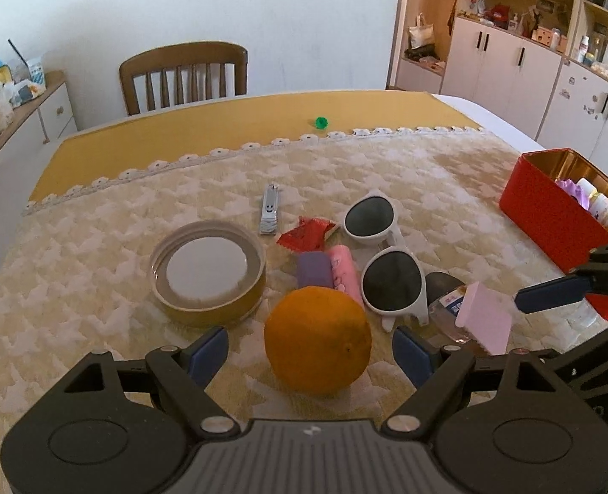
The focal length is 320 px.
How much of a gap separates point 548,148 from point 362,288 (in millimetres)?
2137

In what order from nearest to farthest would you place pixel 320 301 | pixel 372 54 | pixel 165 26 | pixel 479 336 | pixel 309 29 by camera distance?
pixel 320 301
pixel 479 336
pixel 165 26
pixel 309 29
pixel 372 54

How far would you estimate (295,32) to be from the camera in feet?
3.180

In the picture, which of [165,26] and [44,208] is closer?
[44,208]

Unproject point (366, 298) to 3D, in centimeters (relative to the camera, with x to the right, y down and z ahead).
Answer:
(4.0, 3.3, 19.9)

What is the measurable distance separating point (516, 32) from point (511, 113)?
74.9 cm

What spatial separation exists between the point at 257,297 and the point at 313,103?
357 mm

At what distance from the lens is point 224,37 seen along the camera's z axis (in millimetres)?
895

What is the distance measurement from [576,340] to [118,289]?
0.351 m

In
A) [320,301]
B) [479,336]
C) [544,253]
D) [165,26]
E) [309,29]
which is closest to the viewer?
[320,301]

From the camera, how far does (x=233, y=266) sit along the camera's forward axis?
19.3 centimetres

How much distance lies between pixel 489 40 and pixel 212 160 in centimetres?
240.0

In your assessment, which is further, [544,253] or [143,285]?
[544,253]

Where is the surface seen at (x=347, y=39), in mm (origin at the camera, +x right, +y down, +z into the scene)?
(164, -821, 1051)

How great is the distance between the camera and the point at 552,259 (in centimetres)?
23.6

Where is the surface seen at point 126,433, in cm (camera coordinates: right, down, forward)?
(-3.6, 3.8, 4.9)

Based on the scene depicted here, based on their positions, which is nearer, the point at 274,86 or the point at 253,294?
the point at 253,294

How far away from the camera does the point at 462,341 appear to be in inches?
6.83

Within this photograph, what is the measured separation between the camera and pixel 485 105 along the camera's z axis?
192.4 cm

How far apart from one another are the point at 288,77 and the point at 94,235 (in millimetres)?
1075

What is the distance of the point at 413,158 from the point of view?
1.123ft

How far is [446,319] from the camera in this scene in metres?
0.179

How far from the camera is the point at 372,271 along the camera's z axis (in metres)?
0.206
